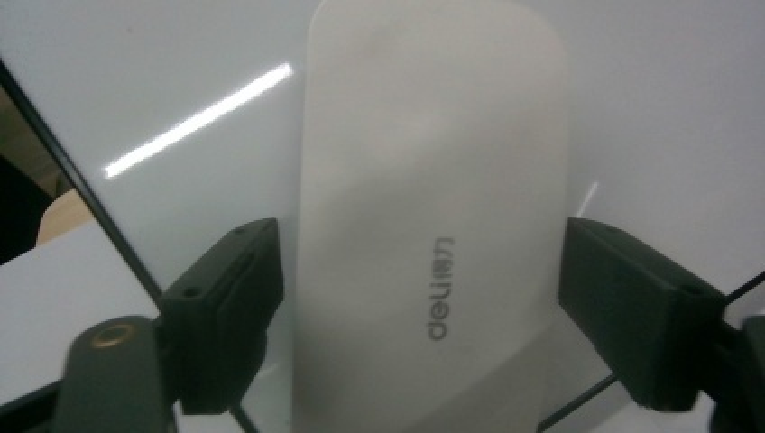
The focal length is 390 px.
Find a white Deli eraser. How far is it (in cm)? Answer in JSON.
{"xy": [433, 224], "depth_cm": 8.7}
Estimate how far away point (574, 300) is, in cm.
8.7
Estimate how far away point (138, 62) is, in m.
0.094
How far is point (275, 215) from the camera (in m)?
0.089
